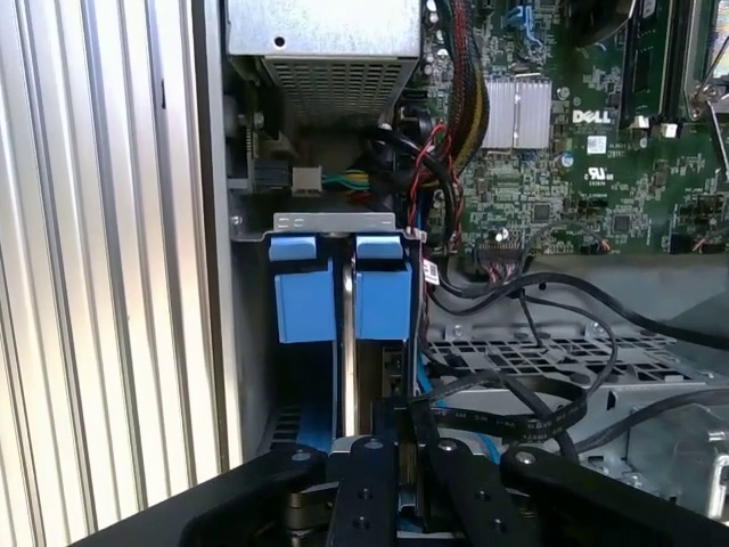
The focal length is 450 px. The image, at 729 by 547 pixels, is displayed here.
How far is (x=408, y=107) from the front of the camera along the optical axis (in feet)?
0.932

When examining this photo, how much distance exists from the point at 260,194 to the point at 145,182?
0.549 ft

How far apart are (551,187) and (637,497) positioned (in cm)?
25.5

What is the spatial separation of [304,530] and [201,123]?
0.120m

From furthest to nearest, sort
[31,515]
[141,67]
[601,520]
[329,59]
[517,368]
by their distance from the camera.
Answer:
[31,515], [141,67], [517,368], [329,59], [601,520]

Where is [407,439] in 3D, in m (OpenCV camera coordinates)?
(0.012, 0.042, 0.119)

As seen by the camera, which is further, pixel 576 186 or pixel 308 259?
pixel 576 186

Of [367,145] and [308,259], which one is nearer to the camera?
[308,259]

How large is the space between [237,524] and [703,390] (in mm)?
256

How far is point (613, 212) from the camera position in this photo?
0.314m

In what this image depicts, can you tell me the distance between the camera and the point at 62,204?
30.5 centimetres

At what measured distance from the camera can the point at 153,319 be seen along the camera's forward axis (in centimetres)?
32.3

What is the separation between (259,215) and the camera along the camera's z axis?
0.175m

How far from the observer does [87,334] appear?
0.319 metres

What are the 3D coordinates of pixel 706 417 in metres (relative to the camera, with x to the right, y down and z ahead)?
(0.151, 0.061, 0.196)

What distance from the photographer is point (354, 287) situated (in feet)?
0.561

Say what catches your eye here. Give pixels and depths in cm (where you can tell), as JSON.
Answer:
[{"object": "disk", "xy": [362, 343], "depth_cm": 18.1}, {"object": "blue frames", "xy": [382, 305], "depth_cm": 17.1}, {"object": "thin black wire", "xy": [501, 416]}]

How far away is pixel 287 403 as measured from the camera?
0.275 metres
